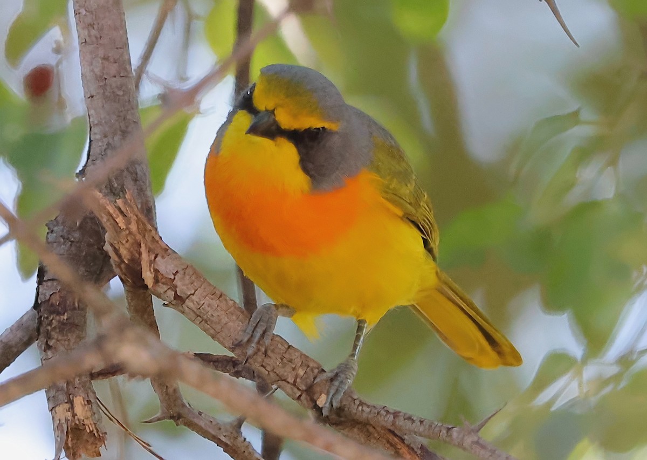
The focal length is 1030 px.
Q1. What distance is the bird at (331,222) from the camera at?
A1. It's about 14 in away.

